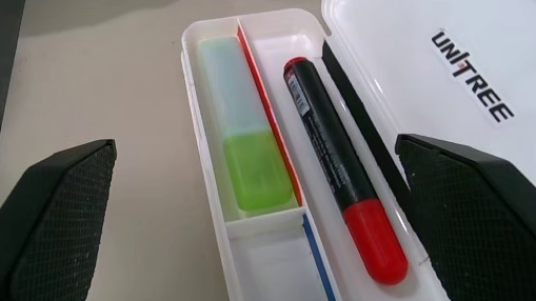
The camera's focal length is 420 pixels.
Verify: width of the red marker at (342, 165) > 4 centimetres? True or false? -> false
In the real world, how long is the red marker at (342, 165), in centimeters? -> 12.9 centimetres
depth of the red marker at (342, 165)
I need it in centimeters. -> 19.9 centimetres
